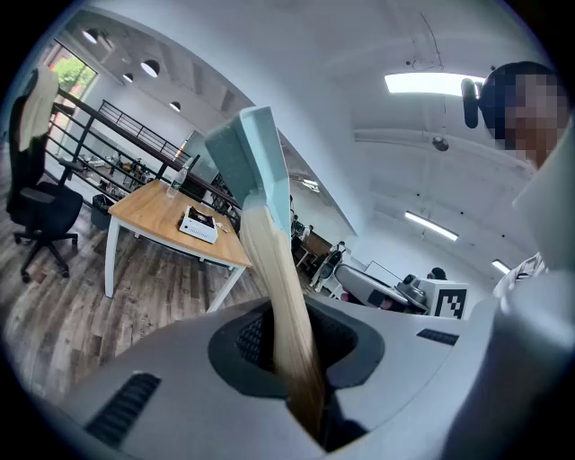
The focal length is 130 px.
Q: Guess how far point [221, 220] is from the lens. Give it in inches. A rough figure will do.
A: approximately 58 inches
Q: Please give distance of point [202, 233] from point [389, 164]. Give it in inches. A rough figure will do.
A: approximately 135 inches
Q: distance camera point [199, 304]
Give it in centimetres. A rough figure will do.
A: approximately 114 centimetres
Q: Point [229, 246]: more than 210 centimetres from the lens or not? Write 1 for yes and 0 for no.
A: 0
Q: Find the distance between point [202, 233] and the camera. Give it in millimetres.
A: approximately 827 millimetres
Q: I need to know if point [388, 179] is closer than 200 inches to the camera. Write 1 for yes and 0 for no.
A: 1
